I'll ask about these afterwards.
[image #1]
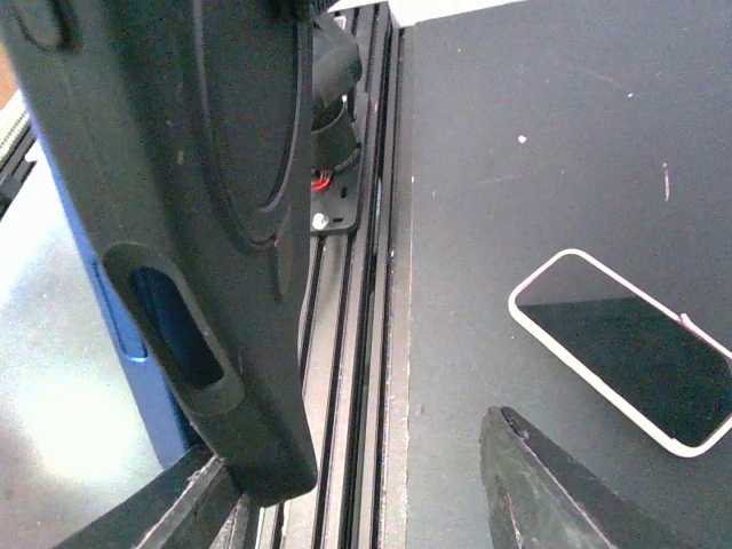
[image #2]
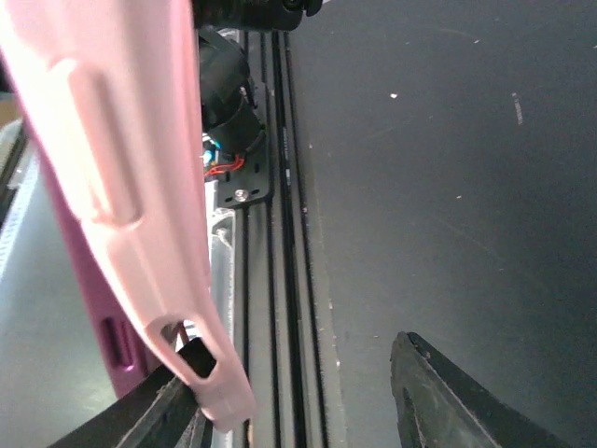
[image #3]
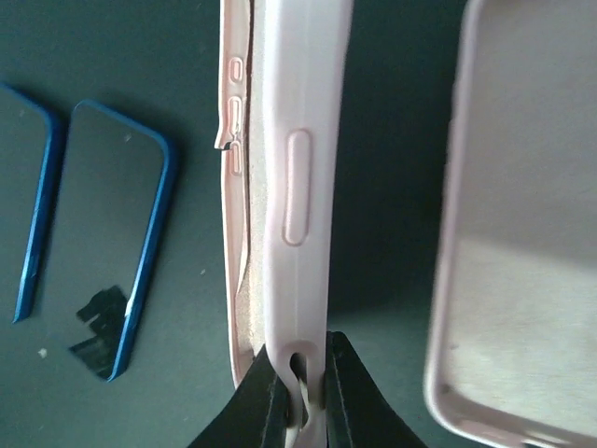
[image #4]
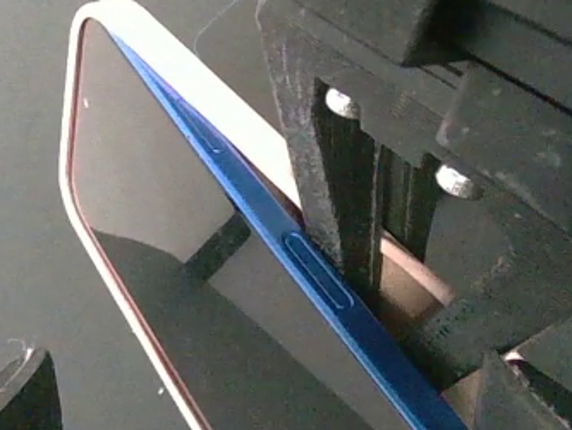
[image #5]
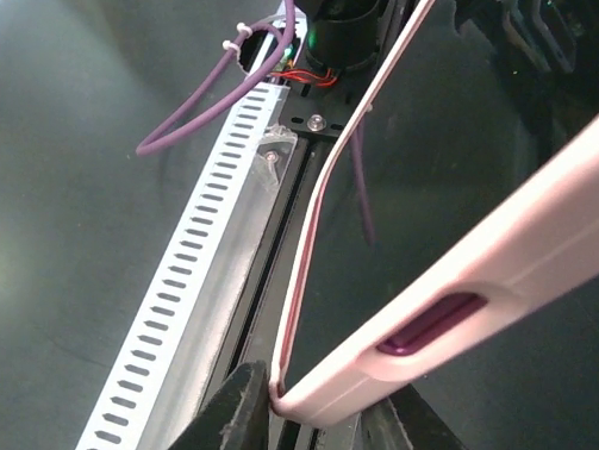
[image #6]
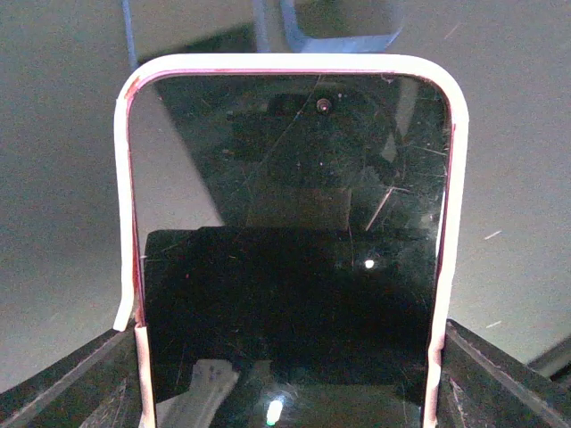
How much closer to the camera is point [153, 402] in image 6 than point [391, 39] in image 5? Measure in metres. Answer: 0.364
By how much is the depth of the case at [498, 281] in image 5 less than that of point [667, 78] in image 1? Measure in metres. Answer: 0.385
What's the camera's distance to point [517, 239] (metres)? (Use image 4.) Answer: 0.081
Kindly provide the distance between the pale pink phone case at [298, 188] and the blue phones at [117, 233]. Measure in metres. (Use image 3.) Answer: 0.163
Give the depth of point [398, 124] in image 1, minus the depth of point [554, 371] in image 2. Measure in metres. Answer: 0.240
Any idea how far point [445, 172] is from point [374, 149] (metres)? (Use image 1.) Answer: 0.084
